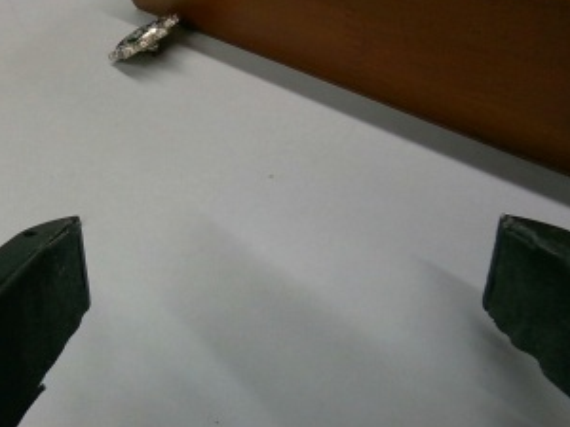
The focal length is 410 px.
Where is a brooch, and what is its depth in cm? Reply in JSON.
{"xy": [143, 37], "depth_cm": 17.7}
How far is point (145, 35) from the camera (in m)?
0.177
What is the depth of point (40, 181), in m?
0.161
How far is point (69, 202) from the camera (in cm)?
15.2
